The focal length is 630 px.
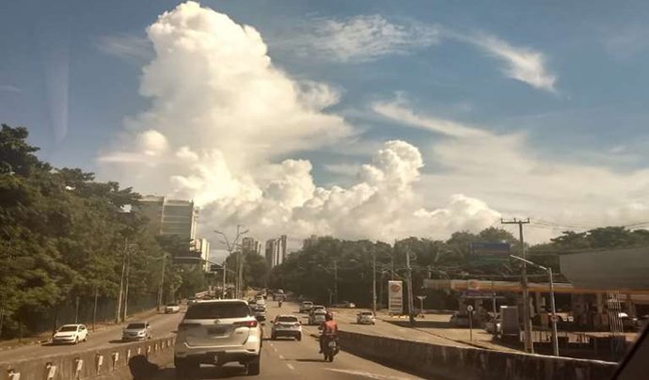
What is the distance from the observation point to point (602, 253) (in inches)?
1147

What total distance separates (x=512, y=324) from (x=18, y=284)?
42895mm

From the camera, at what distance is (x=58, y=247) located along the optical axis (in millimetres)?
55719

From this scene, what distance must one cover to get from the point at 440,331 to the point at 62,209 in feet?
133

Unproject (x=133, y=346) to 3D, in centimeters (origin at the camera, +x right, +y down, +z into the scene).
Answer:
(-562, 460, 1836)

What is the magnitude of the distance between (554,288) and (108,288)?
53.1 metres

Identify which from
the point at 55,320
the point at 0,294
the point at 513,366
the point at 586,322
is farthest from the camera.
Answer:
the point at 586,322

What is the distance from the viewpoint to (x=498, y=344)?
188ft

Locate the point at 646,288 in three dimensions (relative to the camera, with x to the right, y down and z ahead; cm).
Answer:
(1472, 449, 2858)

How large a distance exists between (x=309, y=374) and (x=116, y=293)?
67.9 metres

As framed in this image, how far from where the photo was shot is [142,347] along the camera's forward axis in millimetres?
20078

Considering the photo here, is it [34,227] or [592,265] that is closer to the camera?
[592,265]

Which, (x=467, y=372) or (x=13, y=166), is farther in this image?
(x=13, y=166)

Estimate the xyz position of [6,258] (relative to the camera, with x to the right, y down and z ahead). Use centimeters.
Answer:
(-2315, 496, 4547)

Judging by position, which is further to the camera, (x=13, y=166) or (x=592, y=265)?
(x=13, y=166)

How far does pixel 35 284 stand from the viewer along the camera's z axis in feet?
163

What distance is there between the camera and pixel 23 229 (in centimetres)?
4847

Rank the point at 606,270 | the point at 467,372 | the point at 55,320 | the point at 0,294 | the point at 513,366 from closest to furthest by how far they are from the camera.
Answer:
the point at 513,366 → the point at 467,372 → the point at 606,270 → the point at 0,294 → the point at 55,320

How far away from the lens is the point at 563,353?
51062 mm

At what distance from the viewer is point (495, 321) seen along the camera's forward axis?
2522 inches

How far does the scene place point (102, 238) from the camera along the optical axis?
69.3 metres

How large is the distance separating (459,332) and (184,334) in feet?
188

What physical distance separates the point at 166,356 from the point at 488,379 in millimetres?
12813
